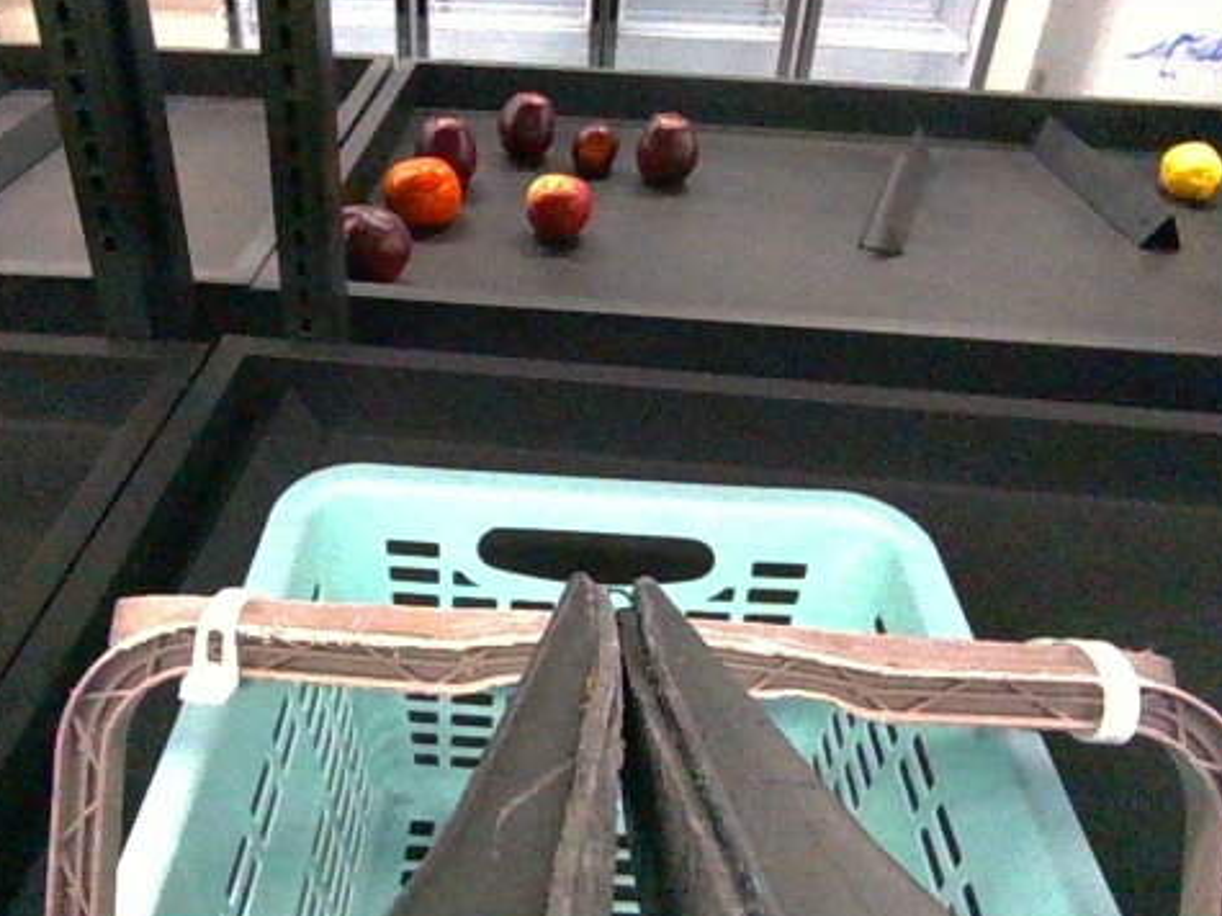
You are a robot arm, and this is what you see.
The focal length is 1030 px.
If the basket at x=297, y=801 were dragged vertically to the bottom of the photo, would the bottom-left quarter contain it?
yes
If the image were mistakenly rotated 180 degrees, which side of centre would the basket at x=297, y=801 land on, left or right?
right
